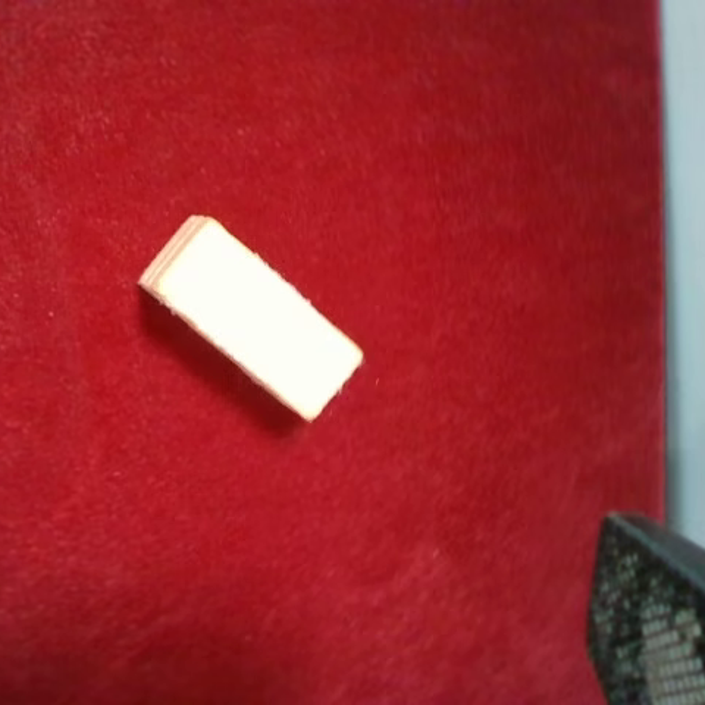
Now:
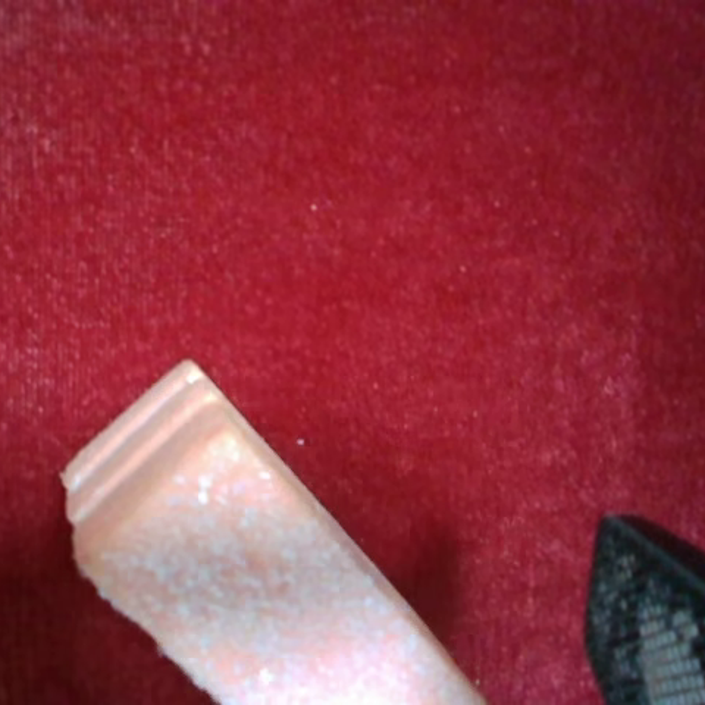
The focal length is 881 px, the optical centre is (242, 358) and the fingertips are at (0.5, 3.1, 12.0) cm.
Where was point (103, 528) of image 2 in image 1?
[159, 277]
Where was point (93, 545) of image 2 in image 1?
[155, 285]
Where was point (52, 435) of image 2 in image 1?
[130, 265]
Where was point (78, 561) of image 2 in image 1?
[150, 293]
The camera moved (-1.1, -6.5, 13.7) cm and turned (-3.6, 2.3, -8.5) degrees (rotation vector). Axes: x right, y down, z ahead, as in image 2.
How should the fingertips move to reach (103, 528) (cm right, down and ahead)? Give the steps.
Same point in image 1: (159, 277)
Lens distortion: small
Corrected for the turn = (159, 277) rotated by (3.6, -2.3, 8.5) degrees = (140, 206)
Parallax in y = 206 - 528 = -322 px
Pixels from centre = 206 - 358 = -152 px
Depth = (focal length · move down - pixels from centre · move ahead) / parallax = (881 · (-6.5) - (-152) · 13.7) / (-322) = (-5726.5 - (-2082.4)) / (-322) = -3644.1 / (-322) = 11.3 cm
Right of the camera = (x - centre x) · depth / focal length = (103 - 242) · 11.3 / 881 = -1.8 cm
Down from the camera = (y - centre y) · depth / focal length = (528 - 358) · 11.3 / 881 = 2.2 cm
Offset = (right, down, depth) - fingertips = (-1.8, 2.2, 11.3) - (0.5, 3.1, 12.0) = (-2.3, -0.9, -0.7) cm
Between the fingers? maybe
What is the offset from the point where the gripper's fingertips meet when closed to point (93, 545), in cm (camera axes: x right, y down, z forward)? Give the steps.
Same point in image 1: (155, 285)
Lens distortion: small
Corrected for the turn = (155, 285) rotated by (3.6, -2.3, 8.5) degrees = (134, 214)
Parallax in y = 214 - 545 = -331 px
Pixels from centre = 214 - 358 = -144 px
Depth = (focal length · move down - pixels from centre · move ahead) / parallax = (881 · (-6.5) - (-144) · 13.7) / (-331) = (-5726.5 - (-1972.8)) / (-331) = -3753.7 / (-331) = 11.3 cm
Right of the camera = (x - centre x) · depth / focal length = (93 - 242) · 11.3 / 881 = -1.9 cm
Down from the camera = (y - centre y) · depth / focal length = (545 - 358) · 11.3 / 881 = 2.4 cm
Offset = (right, down, depth) - fingertips = (-1.9, 2.4, 11.3) - (0.5, 3.1, 12.0) = (-2.4, -0.7, -0.7) cm
Between the fingers? maybe
